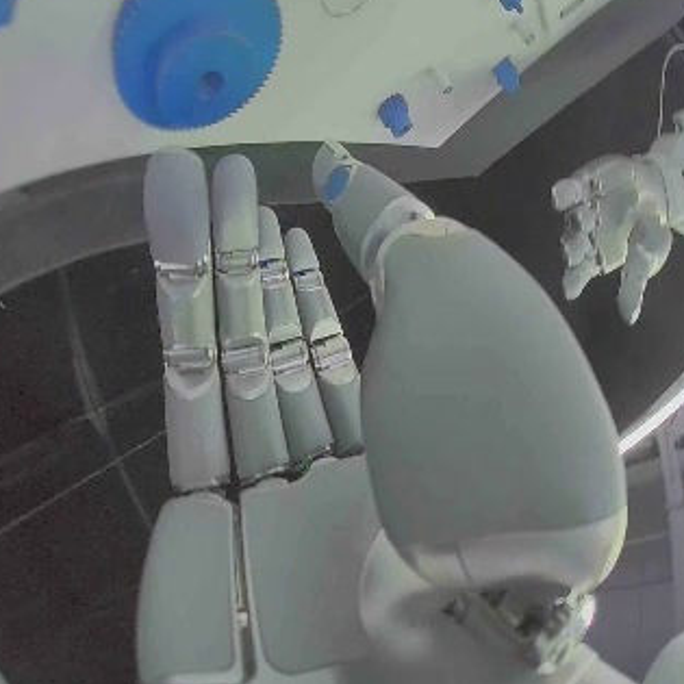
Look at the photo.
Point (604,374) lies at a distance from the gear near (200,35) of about 1.258 meters.
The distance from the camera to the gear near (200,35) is 0.059 meters.
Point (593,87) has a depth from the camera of 0.381 meters.
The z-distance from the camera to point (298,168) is 0.209 meters.
